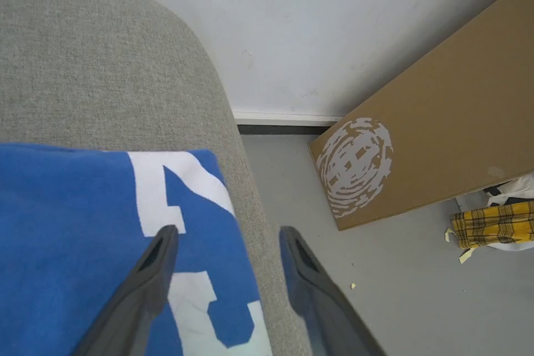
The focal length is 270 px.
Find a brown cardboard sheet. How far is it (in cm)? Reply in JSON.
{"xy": [459, 111], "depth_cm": 42.4}
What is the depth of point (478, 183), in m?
0.417
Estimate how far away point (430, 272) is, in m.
0.745
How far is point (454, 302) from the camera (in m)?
0.746
